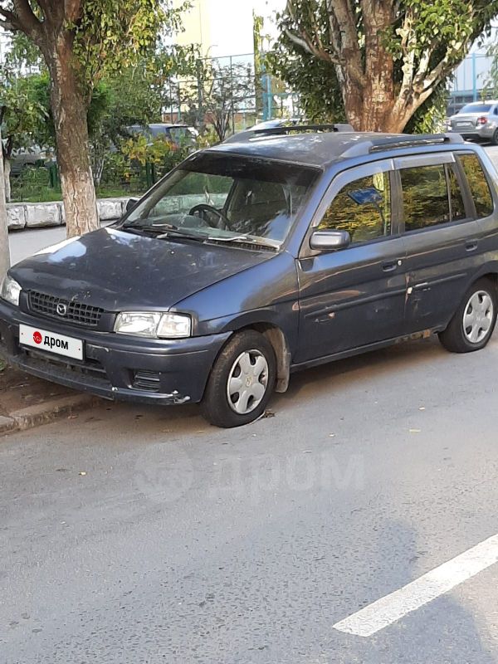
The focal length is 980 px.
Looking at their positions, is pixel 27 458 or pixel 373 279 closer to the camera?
pixel 27 458

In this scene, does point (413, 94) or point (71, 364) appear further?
point (413, 94)

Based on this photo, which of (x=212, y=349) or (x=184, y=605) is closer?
(x=184, y=605)

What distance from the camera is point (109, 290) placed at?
5.81m

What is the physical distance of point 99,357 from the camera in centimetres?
570

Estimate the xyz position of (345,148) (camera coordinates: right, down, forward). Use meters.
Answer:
(0.69, -1.31, 6.99)

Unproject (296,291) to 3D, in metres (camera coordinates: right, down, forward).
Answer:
(0.30, -0.26, 6.23)

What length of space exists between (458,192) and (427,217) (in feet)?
1.65

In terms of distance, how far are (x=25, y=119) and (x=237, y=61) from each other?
8.32 meters

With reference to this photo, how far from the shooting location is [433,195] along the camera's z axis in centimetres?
750

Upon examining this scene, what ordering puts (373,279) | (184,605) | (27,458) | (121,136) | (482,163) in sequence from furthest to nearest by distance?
(121,136), (482,163), (373,279), (27,458), (184,605)

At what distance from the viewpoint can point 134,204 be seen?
24.4 feet

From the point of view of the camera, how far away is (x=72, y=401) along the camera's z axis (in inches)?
251

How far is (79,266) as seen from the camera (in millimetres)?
6191

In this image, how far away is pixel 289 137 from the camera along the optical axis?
24.8 feet

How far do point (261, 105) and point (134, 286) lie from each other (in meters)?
18.5

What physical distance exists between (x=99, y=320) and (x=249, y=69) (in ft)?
57.0

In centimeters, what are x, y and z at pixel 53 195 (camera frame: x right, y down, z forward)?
(-336, -234, 1680)

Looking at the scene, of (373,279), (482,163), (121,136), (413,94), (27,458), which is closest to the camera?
(27,458)

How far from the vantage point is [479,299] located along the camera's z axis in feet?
25.9

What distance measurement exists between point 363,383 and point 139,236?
1931 millimetres

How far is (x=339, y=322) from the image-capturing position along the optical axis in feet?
21.5

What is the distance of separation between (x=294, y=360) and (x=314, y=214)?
990 millimetres
